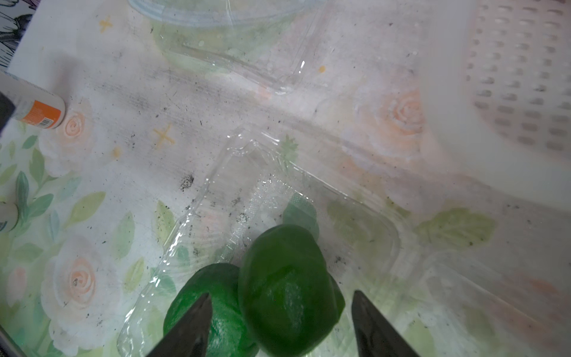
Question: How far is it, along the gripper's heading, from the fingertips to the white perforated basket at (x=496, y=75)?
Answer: 10.8 cm

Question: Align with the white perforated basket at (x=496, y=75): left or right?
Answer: right

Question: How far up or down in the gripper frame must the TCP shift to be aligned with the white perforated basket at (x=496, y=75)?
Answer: up 9.0 cm

